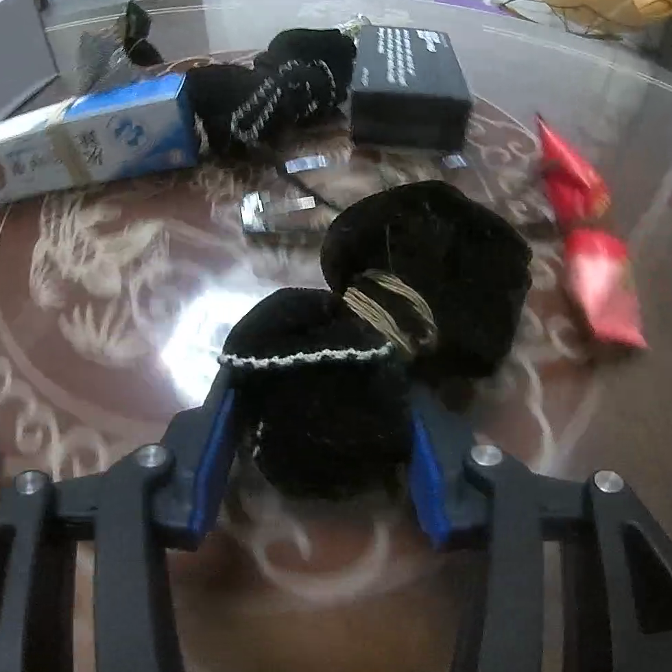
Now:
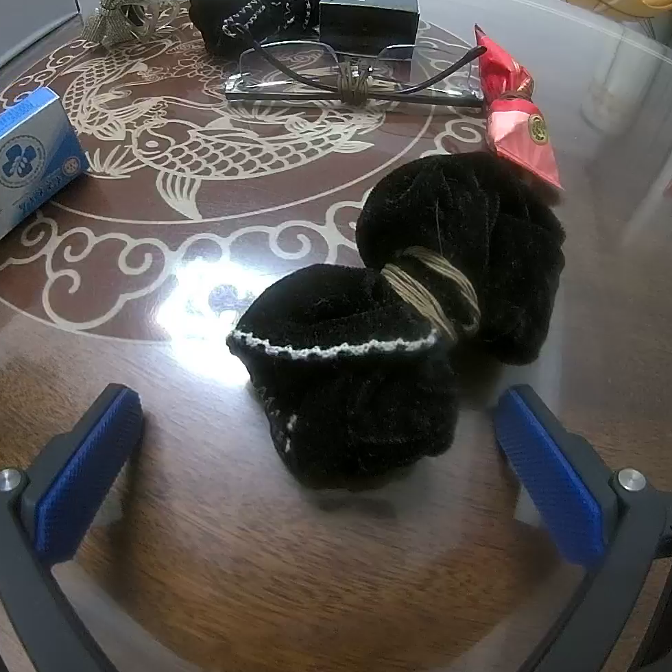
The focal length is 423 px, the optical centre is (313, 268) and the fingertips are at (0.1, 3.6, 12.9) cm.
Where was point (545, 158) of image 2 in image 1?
[630, 310]
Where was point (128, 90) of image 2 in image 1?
[118, 208]
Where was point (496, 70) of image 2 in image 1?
[567, 180]
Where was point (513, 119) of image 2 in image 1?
[603, 272]
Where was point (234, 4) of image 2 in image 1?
[243, 88]
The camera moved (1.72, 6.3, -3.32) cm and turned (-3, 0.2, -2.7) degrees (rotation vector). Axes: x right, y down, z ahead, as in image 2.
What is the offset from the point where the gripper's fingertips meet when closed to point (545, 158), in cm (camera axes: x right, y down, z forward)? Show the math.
Same point in image 1: (630, 310)
Lens distortion: too large to triangulate
Estimated depth ~ 16.1 cm
Right of the camera ~ 10.2 cm
Down from the camera ~ -4.8 cm
Offset = (right, down, depth) - fingertips = (10.2, -4.8, 16.1) - (0.1, 3.6, 12.9) = (10.1, -8.4, 3.2) cm
Between the fingers? no
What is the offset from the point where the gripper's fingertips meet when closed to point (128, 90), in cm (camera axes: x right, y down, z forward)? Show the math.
Same point in image 1: (118, 208)
Lens distortion: too large to triangulate
Estimated depth ~ 22.3 cm
Right of the camera ~ -11.3 cm
Down from the camera ~ -10.8 cm
Offset = (right, down, depth) - fingertips = (-11.3, -10.8, 22.3) - (0.1, 3.6, 12.9) = (-11.4, -14.4, 9.4) cm
Between the fingers? no
